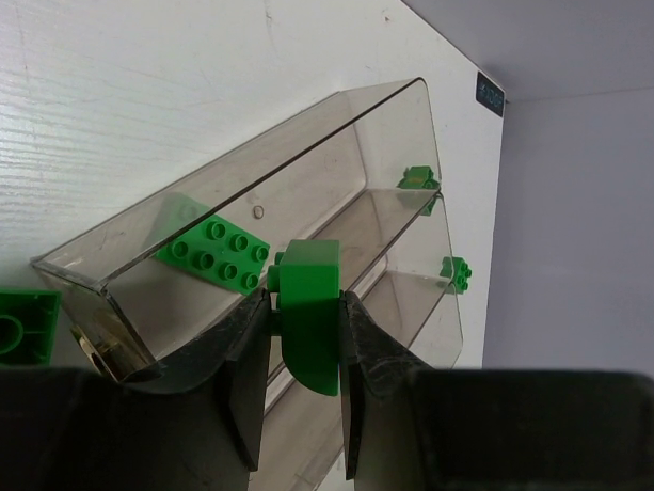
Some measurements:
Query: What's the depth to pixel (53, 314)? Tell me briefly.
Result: Depth: 145 millimetres.
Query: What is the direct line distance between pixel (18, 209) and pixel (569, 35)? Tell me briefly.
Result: They're about 466 millimetres apart.
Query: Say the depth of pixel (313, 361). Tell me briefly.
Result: That's 137 millimetres.
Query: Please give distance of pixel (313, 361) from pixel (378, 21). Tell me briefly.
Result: roughly 282 millimetres
